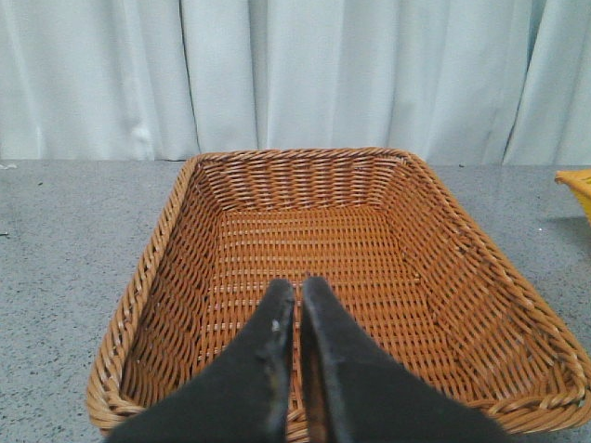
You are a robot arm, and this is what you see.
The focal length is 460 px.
(1) How far from the camera would you say the spot at x=194, y=212 is?
Options: 657 millimeters | 415 millimeters
Solution: 415 millimeters
(2) Depth of the spot at x=386, y=380 from the viewer?
Options: 10 millimeters | 19 millimeters | 68 millimeters | 36 millimeters
Solution: 68 millimeters
(3) What is the distance between the camera and the spot at x=427, y=367?
Options: 176 millimeters | 299 millimeters
Solution: 299 millimeters
(4) What's the camera depth reading for the spot at x=376, y=18?
Options: 1103 millimeters | 562 millimeters
Solution: 562 millimeters
(5) Okay, how far behind the spot at x=381, y=221 does the spot at x=146, y=65 sit?
Options: 390 millimeters | 106 millimeters | 203 millimeters | 747 millimeters
Solution: 106 millimeters
